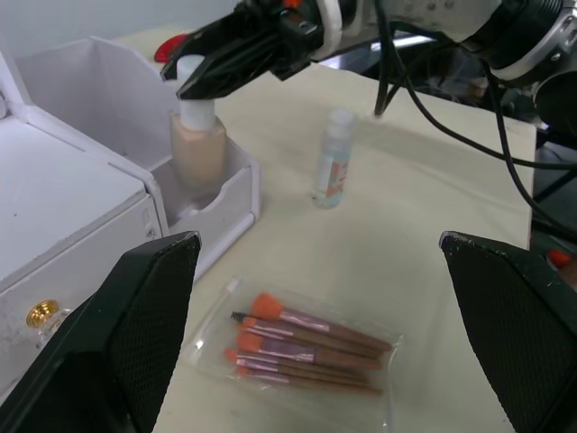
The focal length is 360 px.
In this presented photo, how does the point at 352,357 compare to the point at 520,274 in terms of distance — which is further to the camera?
the point at 352,357

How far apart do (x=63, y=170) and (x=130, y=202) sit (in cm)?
4.9

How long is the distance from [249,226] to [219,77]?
0.160m

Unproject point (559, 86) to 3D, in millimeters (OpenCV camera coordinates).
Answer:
(201, -92, 258)

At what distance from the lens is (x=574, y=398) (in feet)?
0.186

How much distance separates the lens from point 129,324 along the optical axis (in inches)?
2.37

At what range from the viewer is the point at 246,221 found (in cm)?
33.3

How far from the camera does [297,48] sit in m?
0.225

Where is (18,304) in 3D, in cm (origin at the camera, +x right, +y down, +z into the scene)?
(-11.9, 4.1, 15.6)

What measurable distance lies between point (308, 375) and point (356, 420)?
4.0 cm

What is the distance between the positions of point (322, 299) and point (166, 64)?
20.8 centimetres

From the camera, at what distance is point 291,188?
0.396 meters

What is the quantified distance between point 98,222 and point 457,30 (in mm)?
265

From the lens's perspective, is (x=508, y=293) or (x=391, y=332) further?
(x=391, y=332)

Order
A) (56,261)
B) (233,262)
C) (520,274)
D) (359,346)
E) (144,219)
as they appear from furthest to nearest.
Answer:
(233,262) > (359,346) > (144,219) > (56,261) > (520,274)

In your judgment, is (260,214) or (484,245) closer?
(484,245)

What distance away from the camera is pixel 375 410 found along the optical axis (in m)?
0.228

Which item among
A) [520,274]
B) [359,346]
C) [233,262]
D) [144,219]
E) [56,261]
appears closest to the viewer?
[520,274]

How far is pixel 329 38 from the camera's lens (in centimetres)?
23.2

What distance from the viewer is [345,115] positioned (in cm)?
32.4

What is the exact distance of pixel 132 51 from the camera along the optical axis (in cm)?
30.6

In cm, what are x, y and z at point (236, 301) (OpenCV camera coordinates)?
(-4.0, 7.1, 28.2)

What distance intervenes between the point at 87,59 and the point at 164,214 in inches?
7.70
